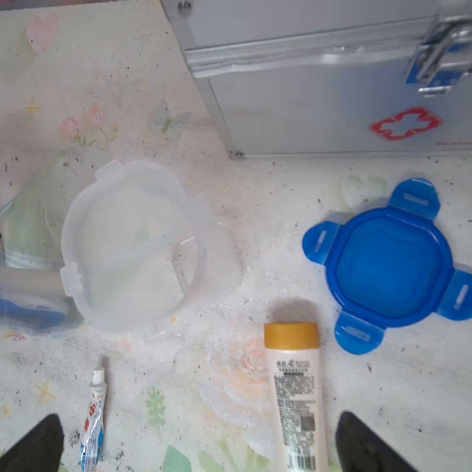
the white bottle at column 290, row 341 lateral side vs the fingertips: right
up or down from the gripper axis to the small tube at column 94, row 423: down
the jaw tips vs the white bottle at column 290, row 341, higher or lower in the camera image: lower
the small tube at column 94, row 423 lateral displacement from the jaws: 0.11 m to the left
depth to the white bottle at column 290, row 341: 0.23 m
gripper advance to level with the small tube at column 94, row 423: 0.12 m
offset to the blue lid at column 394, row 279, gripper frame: 0.15 m to the right, then 0.02 m down, then 0.13 m forward
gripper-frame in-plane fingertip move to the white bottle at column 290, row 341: 0.07 m to the right, then 0.07 m down
